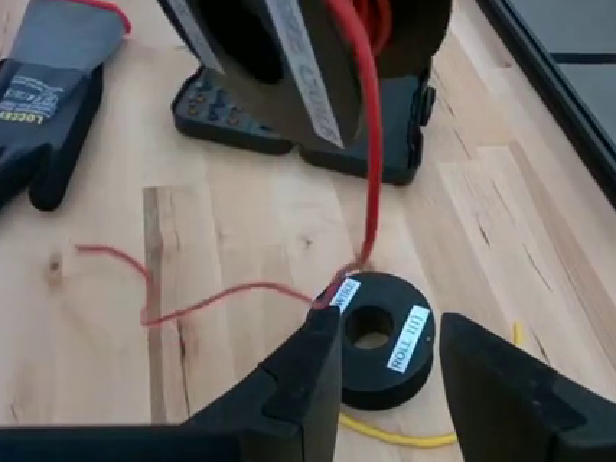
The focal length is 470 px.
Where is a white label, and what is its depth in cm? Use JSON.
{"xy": [416, 319], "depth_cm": 24.4}
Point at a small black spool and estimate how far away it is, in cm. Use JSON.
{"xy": [387, 316], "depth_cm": 24.9}
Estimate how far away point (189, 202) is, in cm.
31.6
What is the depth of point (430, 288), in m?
0.311
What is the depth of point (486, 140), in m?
0.402
